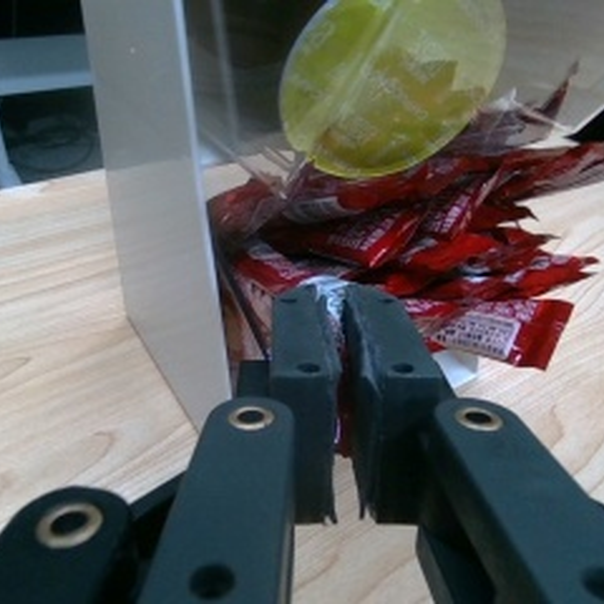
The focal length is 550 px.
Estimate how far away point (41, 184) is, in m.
0.39
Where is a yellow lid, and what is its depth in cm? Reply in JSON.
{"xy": [393, 64], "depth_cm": 11.6}
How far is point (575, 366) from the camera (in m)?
0.29
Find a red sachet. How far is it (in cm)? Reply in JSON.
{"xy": [509, 330], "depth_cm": 16.4}
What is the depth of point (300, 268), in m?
0.17
